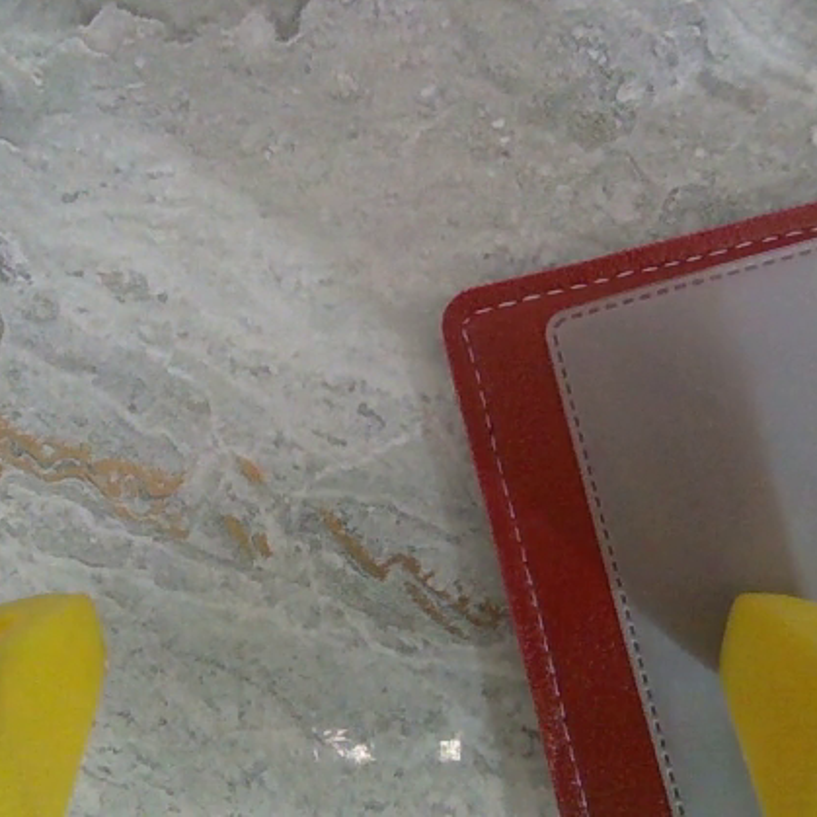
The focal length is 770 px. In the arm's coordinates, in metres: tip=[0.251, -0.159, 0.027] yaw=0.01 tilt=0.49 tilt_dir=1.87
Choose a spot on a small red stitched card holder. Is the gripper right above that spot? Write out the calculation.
Small red stitched card holder: at (767, 402)
Going straight down, the gripper lands at: (427, 603)
Error right in the image ≈ 0.044 m
Error up in the image ≈ 0.028 m
Image right, in the arm's axes = (cos(yaw), sin(yaw)) = (cos(0.01), sin(0.01)) = (1.000, 0.010)
Image up, in the arm's axes = (-sin(yaw), cos(yaw)) = (-0.010, 1.000)
Move = error right · image right + error up · image up = 0.044 · (1.000, 0.010) + 0.028 · (-0.010, 1.000) = (0.044, 0.028) m
Target = tip + move = (0.251, -0.159) + (0.044, 0.028) = (0.295, -0.131) m
Distance to move = √(0.044² + 0.028²) = 0.052 m
Lined up (within 0.02 m)? 0.052 ≥ 0.02, so no
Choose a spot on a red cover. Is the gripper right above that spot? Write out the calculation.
Red cover: at (597, 739)
Going straight down, the gripper lands at: (427, 603)
Error right in the image ≈ 0.023 m
Error up in the image ≈ -0.017 m
Image right, in the arm's axes = (cos(yaw), sin(yaw)) = (cos(0.01), sin(0.01)) = (1.000, 0.010)
Image up, in the arm's axes = (-sin(yaw), cos(yaw)) = (-0.010, 1.000)
Move = error right · image right + error up · image up = 0.023 · (1.000, 0.010) + (-0.017) · (-0.010, 1.000) = (0.023, -0.017) m
Target = tip + move = (0.251, -0.159) + (0.023, -0.017) = (0.274, -0.176) m
Distance to move = √(0.023² + (-0.017)²) = 0.029 m
Lined up (within 0.02 m)? 0.029 ≥ 0.02, so no
